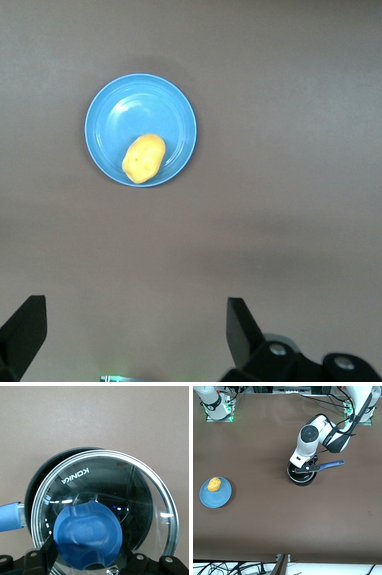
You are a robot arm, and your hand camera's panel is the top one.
<question>How far away from the fingertips is the potato at [142, 158]? Use mm.</question>
<answer>Roughly 386 millimetres</answer>
